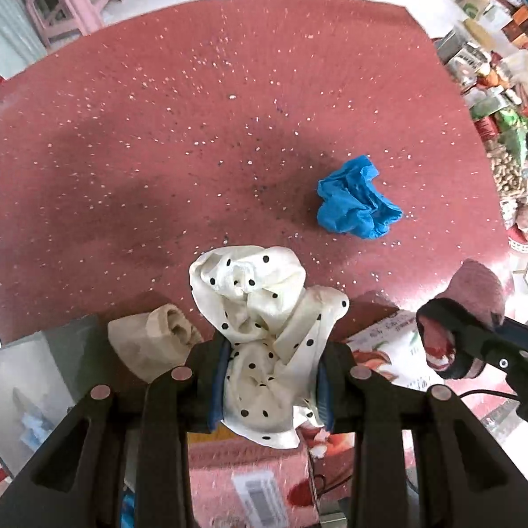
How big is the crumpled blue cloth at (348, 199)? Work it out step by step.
True span ≈ 7.5 cm
Opposite edges: (332, 172), (373, 239)
Apparent span = √((373 - 332)² + (239 - 172)²) = 79 px
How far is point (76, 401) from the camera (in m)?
0.146
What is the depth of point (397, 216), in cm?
24.2
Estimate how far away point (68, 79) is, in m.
0.240
